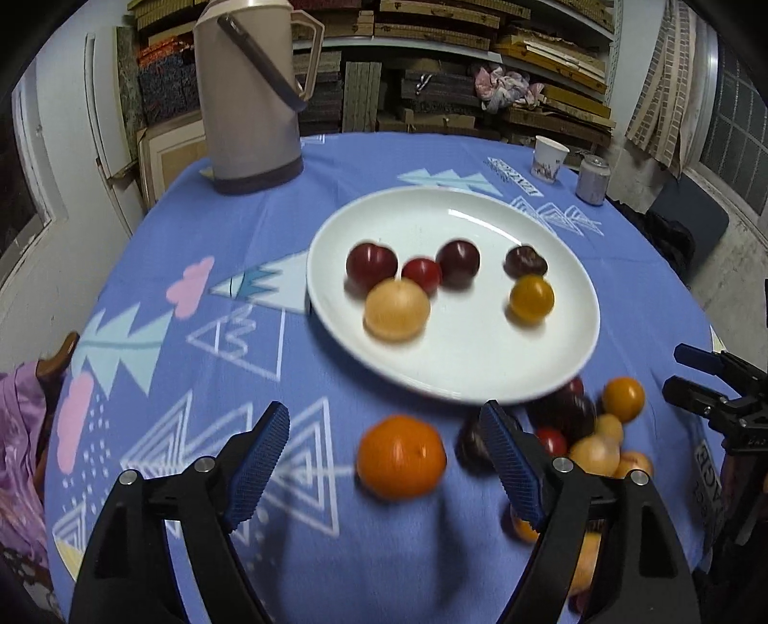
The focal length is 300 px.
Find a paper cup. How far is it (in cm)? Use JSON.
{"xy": [550, 152], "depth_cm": 42.6}
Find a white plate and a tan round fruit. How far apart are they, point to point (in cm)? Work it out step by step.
White plate: pixel (470, 356), depth ≈ 20.8 cm
Tan round fruit: pixel (396, 315), depth ≈ 19.6 cm
Gap in the image plane ≈ 6.2 cm
Depth gap = 20.8 − 19.6 = 1.2 cm
Straight-line distance = √(gap in the image plane² + depth gap²) = √(6.2² + 1.2²) = 6.3 cm
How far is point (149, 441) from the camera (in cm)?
15.2
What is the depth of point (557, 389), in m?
0.163
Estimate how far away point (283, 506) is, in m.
0.142
